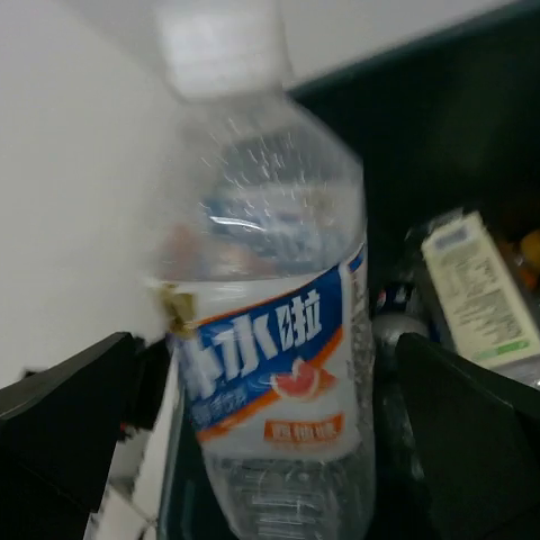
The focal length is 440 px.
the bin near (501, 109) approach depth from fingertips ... 18.0 centimeters
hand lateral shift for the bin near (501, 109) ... 15.0 centimeters right
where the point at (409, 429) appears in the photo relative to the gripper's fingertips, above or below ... below
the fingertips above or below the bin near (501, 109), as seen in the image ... below
